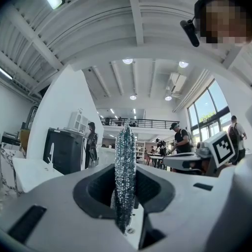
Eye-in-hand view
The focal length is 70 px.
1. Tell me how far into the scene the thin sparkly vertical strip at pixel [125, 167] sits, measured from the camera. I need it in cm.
7.0 cm.
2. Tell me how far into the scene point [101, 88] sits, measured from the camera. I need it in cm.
615.2 cm.
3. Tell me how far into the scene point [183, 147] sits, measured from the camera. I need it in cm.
159.6 cm.
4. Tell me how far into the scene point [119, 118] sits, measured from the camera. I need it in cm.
742.3 cm.
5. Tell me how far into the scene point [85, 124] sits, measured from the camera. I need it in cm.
298.0 cm.
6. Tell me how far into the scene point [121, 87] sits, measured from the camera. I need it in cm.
619.6 cm.
